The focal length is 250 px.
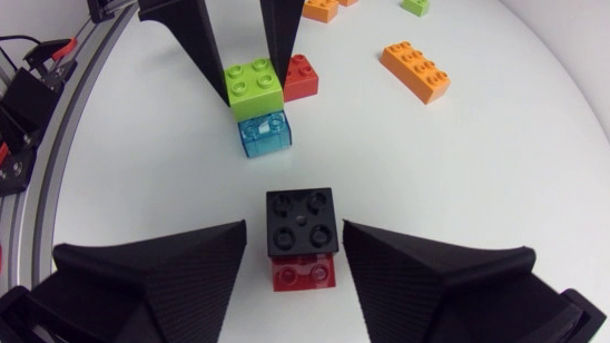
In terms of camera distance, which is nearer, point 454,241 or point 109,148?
point 454,241

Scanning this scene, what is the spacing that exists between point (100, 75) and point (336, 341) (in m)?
0.352

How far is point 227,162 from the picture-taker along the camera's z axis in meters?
0.169

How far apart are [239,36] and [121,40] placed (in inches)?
7.45

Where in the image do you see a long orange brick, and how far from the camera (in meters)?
(414,71), 0.194 meters

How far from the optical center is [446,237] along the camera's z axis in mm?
149

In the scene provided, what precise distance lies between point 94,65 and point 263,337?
326 mm

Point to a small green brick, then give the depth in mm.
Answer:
(416, 5), 272 mm

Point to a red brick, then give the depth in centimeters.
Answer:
(304, 272), 11.6 centimeters

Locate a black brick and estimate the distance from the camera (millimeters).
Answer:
(302, 221), 114 millimeters

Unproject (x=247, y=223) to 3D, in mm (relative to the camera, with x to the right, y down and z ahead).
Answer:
(-35, 32, 151)

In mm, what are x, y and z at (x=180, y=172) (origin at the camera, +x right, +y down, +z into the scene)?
(-87, 1, 164)

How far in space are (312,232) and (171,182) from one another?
0.361 feet

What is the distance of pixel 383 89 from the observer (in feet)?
0.679

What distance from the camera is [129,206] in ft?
0.490

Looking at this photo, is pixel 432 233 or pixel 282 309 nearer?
pixel 282 309

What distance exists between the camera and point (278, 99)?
0.148 meters

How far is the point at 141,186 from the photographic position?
157mm

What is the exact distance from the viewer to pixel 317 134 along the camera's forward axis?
0.182 metres

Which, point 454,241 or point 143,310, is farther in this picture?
point 454,241

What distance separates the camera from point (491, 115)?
20.4 cm
